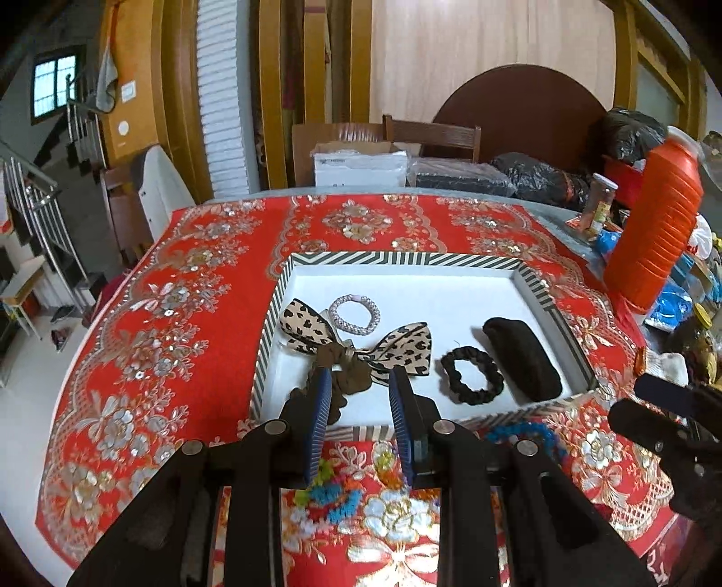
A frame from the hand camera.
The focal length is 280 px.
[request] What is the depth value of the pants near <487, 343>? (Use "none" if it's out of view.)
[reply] none
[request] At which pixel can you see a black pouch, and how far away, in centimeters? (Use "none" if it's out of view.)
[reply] <524, 357>, 23.0 centimeters
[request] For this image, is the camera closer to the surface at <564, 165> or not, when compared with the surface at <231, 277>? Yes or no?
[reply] No.
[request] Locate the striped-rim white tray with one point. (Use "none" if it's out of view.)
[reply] <406, 260>
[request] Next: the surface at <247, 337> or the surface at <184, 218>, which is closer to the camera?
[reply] The surface at <247, 337>.
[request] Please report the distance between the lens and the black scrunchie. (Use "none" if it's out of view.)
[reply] 25.6 centimeters.
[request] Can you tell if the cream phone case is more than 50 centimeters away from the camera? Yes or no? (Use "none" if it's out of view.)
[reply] none
